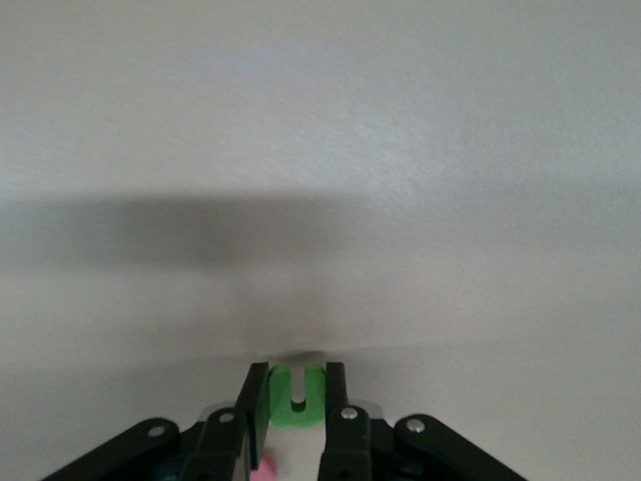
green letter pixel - [297, 417]
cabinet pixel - cabinet not visible
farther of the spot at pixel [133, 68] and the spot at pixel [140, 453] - the spot at pixel [133, 68]
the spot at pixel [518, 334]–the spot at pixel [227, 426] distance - 0.132m
